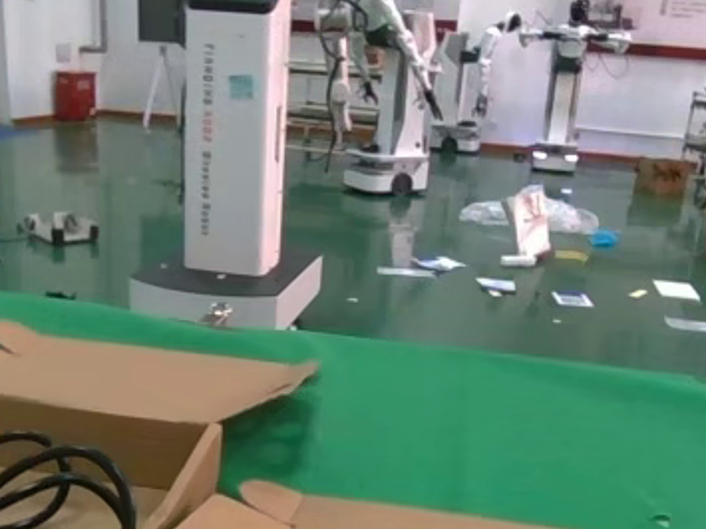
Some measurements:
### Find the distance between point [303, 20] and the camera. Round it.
About 586cm from the camera.

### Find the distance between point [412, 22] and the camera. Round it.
About 545cm from the camera.

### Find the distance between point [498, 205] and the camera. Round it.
About 521cm from the camera.

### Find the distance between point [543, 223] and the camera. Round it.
About 453cm from the camera.

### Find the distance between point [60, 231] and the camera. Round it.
About 404cm from the camera.

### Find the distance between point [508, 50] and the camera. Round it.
About 630cm from the camera.

